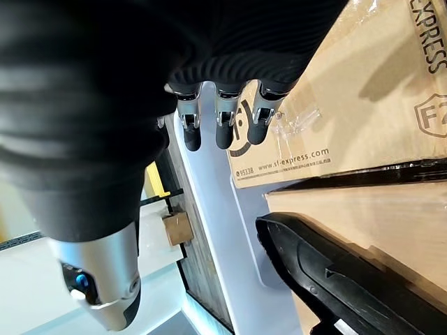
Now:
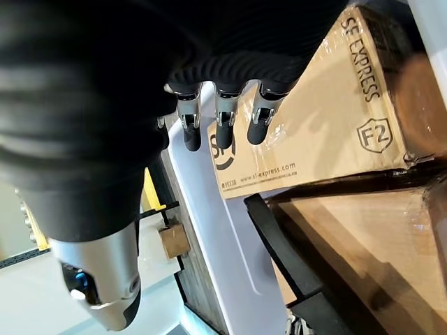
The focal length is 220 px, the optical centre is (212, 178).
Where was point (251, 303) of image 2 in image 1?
[261, 298]
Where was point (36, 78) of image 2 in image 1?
on the gripper
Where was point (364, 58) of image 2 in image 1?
[431, 17]
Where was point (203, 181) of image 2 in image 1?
[214, 168]
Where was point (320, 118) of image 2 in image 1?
[367, 95]
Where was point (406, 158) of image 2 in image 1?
out of view
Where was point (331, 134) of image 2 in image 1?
[379, 114]
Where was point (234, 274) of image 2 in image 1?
[244, 268]
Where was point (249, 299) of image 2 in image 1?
[259, 294]
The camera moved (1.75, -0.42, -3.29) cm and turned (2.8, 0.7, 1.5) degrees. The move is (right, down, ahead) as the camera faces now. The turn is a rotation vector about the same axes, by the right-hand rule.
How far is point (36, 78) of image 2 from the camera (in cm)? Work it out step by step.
In image 1: it moves with the camera, so can't triangulate
Estimated depth ≈ 4.3 cm
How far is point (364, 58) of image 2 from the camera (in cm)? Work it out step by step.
In image 1: (431, 17)
Lens distortion: too large to triangulate
Estimated depth ≈ 18.7 cm
